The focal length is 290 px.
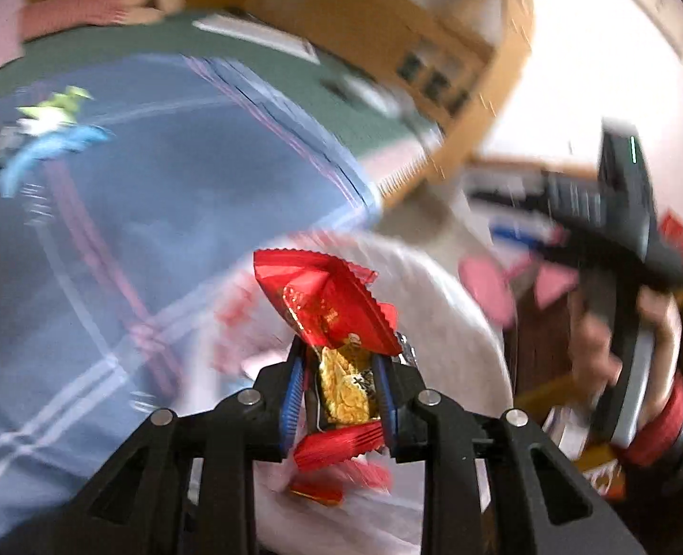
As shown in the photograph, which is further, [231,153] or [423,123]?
[423,123]

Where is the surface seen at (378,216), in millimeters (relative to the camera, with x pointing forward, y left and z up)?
(492, -64, 105)

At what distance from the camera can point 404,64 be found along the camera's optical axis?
3.272 feet

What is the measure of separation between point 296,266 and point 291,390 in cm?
4.3

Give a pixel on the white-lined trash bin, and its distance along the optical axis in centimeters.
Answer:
[450, 307], 27.5 centimeters

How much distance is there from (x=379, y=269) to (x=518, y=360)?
109.2cm

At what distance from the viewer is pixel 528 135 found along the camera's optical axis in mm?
1030

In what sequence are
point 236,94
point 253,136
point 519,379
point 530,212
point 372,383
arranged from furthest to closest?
point 519,379 > point 236,94 > point 253,136 > point 530,212 > point 372,383

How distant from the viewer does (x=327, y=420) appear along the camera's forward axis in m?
0.094

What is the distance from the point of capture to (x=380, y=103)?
70.8 cm

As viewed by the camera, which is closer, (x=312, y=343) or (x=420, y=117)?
(x=312, y=343)

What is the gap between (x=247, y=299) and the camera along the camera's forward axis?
19.5 centimetres

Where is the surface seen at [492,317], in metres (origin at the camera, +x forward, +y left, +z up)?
(1.121, -0.643, -0.173)

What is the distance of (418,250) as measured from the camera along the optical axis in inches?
45.81

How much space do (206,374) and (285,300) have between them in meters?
0.088

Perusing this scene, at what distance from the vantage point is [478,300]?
1.130 metres

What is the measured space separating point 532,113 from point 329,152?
1.163m

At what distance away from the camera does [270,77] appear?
56.7cm

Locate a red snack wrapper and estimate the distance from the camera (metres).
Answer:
(323, 302), 0.105 metres
